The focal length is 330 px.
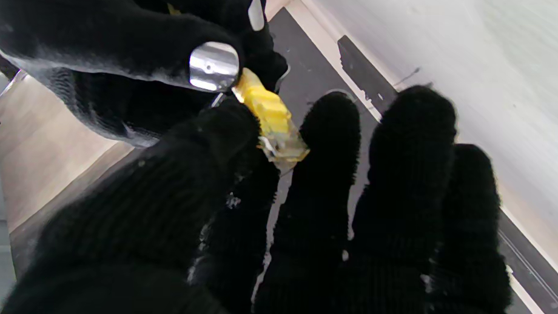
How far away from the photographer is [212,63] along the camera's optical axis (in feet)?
0.325

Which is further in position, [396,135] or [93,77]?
[93,77]

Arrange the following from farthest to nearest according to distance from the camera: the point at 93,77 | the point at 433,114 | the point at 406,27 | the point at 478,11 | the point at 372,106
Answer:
1. the point at 372,106
2. the point at 406,27
3. the point at 478,11
4. the point at 93,77
5. the point at 433,114

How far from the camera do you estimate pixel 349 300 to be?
94 mm

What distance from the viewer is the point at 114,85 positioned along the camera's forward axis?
0.136m

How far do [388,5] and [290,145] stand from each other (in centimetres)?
30.7

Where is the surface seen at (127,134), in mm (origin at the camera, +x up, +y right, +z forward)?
(10, -69, 148)

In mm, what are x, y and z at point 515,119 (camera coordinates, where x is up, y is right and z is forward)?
(33, 207, 295)

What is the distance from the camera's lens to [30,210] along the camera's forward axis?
98.9 cm

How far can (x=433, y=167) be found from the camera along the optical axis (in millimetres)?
91

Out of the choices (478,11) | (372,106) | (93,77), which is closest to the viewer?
(93,77)

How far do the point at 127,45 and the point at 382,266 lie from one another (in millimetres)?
98

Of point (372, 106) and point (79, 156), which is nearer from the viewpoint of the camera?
point (372, 106)

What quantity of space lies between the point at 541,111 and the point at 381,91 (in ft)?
1.220

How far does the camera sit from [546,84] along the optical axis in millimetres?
219

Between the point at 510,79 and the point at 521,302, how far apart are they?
0.393 meters

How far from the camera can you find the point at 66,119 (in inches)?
39.51

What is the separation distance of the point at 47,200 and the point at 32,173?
13.7 centimetres

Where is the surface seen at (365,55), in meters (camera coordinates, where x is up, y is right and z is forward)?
(0.191, 0.162, 0.624)

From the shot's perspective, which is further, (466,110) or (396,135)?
(466,110)

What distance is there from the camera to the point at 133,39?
95 mm

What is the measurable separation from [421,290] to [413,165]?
0.036 metres

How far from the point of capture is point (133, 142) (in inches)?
5.92
